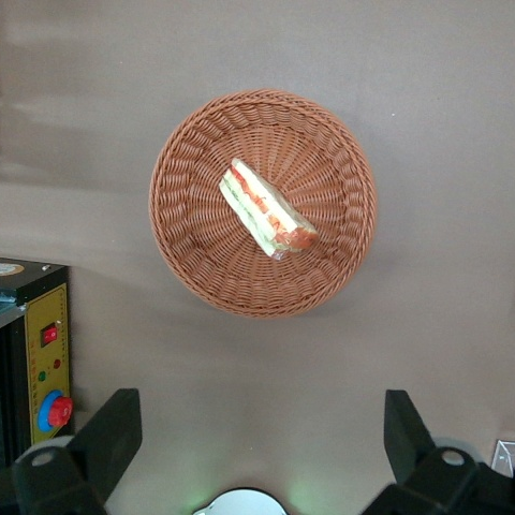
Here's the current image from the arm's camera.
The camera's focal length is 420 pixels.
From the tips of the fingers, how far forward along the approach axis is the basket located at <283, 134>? Around 16.4 inches.
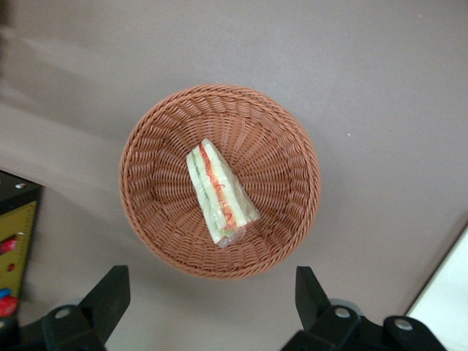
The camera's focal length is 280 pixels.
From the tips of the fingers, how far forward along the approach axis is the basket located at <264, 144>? Around 11.1 inches.
